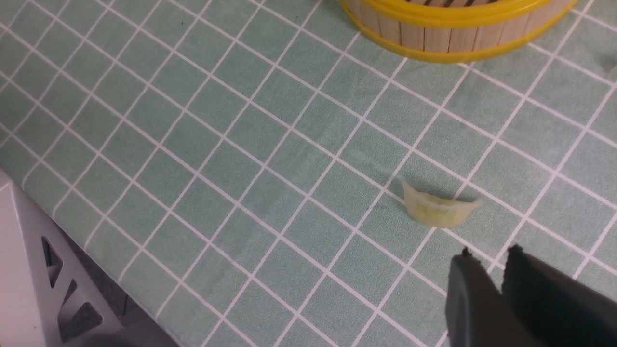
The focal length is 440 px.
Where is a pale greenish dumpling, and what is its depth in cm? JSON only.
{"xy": [436, 209], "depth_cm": 31.0}
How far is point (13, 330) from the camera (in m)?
0.471
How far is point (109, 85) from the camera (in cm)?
42.9
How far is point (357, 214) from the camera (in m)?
0.348
